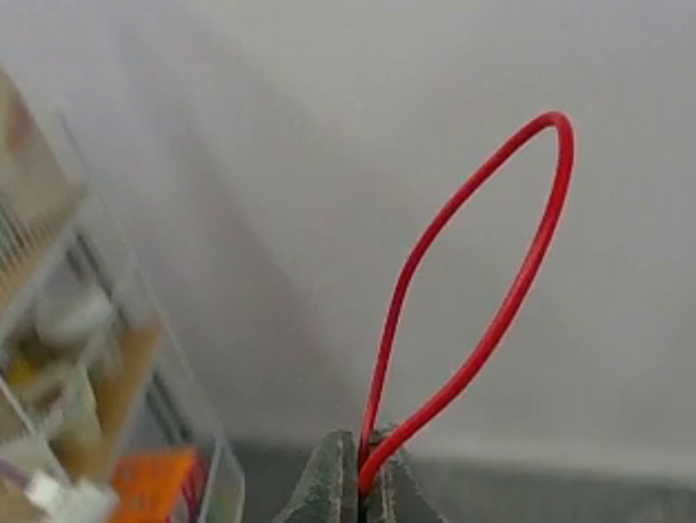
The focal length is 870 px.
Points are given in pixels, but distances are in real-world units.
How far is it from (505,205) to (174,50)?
0.359 m

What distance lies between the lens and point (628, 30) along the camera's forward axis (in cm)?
66.7

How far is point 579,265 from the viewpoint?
78.6 centimetres

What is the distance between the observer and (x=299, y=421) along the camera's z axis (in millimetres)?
1085

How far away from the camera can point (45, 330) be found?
82.2 centimetres

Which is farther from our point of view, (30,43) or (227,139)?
(30,43)

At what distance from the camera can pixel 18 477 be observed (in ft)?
2.305

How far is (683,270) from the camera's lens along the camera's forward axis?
2.427 ft

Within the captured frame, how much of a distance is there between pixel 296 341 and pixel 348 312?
92 millimetres

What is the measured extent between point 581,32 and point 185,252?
52.7 cm

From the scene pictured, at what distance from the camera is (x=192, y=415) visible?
3.784 ft

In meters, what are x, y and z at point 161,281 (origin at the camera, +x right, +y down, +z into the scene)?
(-0.227, 0.026, 1.070)

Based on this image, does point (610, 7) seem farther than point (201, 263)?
No

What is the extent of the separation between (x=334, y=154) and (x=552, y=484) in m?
0.402

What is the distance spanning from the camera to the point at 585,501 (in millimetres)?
843

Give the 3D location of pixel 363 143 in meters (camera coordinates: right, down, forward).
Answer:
(0.015, -0.108, 0.829)

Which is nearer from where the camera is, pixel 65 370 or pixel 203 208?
pixel 65 370
